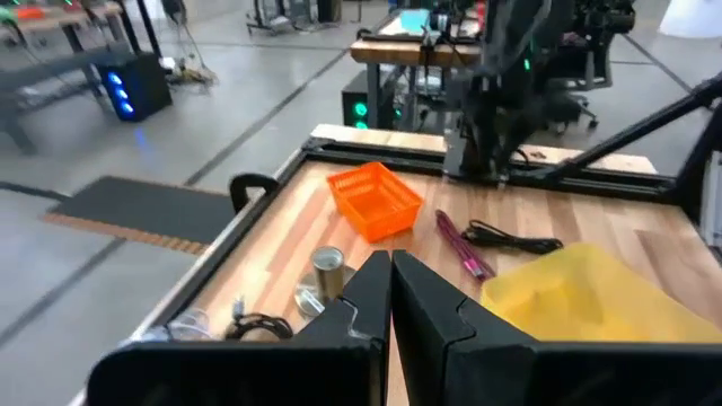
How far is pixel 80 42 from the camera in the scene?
344.1cm

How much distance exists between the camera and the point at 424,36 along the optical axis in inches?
66.92

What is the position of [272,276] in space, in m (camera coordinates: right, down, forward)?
(-0.137, 0.106, 0.550)

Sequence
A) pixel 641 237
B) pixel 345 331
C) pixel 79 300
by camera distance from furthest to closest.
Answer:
pixel 79 300
pixel 641 237
pixel 345 331

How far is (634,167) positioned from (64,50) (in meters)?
4.64

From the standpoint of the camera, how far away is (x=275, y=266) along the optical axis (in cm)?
56.8

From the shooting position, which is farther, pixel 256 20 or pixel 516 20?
pixel 256 20

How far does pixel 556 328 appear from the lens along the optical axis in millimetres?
463

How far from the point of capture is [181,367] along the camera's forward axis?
0.04 metres

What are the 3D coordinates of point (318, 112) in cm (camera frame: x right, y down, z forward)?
(-40.7, -85.8, 332.7)

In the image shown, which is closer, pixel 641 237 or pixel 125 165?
pixel 641 237

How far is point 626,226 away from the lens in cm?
61.9

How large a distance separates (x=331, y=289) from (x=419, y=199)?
0.22 meters

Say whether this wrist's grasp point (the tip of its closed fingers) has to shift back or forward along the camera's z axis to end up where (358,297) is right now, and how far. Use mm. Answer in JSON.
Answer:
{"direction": "back", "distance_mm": 35}

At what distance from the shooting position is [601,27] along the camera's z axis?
4.361ft

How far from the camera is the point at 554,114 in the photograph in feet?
1.38

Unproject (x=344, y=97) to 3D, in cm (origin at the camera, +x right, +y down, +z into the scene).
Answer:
(-11.5, -66.5, 222.9)

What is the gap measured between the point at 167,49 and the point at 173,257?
405.1 cm

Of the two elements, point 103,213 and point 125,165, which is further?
point 125,165

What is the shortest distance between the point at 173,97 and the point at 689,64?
217.42 inches

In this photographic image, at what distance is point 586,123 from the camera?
2.96 metres

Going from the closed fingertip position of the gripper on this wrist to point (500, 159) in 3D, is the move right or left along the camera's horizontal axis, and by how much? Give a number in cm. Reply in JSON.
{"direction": "right", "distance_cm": 17.9}

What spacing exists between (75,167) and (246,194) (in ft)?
8.83

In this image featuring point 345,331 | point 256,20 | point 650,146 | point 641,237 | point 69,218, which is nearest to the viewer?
point 345,331

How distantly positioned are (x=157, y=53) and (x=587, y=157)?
13.731 ft

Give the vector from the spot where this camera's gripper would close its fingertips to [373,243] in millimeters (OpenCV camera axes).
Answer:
(7, 41, 495)

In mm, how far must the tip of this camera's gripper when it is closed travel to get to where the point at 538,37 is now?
404
